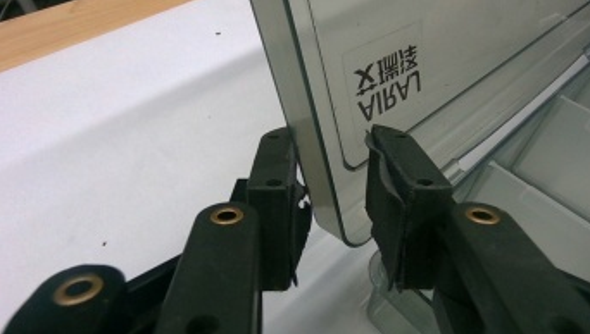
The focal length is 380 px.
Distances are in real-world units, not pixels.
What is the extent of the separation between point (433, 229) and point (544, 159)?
100 millimetres

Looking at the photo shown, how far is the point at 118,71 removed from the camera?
20.8 cm

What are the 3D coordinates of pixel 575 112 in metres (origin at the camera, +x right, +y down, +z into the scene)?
(0.100, -0.019, 0.129)

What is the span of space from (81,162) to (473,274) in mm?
162

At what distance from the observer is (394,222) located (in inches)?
3.20

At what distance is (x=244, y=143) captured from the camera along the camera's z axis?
0.566 ft

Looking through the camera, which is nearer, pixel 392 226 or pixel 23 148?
pixel 392 226

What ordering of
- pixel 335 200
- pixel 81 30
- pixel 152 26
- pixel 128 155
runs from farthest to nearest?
pixel 81 30 → pixel 152 26 → pixel 128 155 → pixel 335 200

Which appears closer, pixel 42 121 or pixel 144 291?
pixel 144 291

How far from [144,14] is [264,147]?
24.2 cm

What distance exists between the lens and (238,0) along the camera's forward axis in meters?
0.26

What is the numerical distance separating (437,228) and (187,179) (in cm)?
11.2

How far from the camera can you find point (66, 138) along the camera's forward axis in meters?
0.17

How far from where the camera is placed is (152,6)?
296 mm

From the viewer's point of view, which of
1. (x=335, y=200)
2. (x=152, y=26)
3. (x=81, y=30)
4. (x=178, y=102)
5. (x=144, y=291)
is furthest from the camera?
(x=81, y=30)

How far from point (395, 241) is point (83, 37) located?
27.3cm

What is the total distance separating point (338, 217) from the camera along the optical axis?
0.354 feet

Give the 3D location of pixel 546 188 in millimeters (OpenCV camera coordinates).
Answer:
(104, 9, 150)

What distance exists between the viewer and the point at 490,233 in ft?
0.22

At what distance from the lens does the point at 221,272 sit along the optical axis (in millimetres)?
61

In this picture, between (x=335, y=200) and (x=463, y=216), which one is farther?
(x=335, y=200)

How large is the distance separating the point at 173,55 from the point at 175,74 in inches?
0.74

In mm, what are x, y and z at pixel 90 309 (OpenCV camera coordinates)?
(-31, 21, 56)
